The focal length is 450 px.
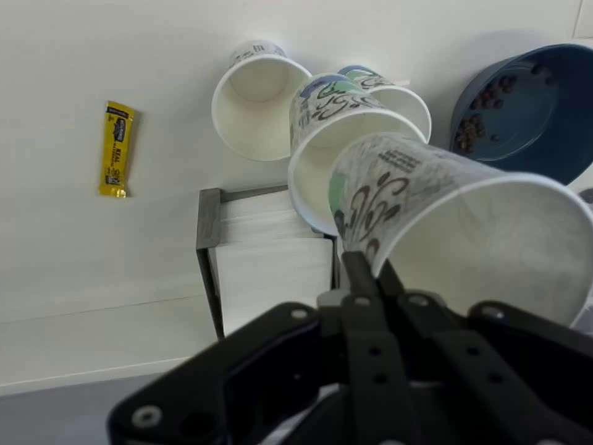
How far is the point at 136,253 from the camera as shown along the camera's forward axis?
1.848ft

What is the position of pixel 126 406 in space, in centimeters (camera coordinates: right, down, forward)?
(-3.3, 3.6, 8.7)

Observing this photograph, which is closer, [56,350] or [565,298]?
[565,298]

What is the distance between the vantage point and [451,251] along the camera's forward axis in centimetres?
20.6

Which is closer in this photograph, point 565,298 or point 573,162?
point 565,298

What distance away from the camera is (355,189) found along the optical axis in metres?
0.20

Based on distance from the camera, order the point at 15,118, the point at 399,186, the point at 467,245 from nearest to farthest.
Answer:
the point at 399,186, the point at 467,245, the point at 15,118

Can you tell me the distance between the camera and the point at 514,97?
1.653 feet

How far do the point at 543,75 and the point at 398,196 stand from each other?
42.4cm

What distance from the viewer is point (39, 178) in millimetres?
485

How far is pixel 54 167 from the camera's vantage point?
48.0cm

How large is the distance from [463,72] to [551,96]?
111 millimetres

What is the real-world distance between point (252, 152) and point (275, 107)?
9.9cm

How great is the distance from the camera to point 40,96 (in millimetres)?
436

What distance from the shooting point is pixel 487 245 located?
0.20 metres

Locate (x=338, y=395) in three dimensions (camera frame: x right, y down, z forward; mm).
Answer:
(9, 36, 94)

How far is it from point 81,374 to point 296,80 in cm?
42.1

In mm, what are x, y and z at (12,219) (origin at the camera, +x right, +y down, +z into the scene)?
(-324, -4, 510)

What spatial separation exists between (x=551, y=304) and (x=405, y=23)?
0.34 metres

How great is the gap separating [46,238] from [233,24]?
332 mm

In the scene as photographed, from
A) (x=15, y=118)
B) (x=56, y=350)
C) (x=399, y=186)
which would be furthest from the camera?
(x=56, y=350)

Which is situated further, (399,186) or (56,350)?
(56,350)

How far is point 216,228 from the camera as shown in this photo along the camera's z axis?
457mm
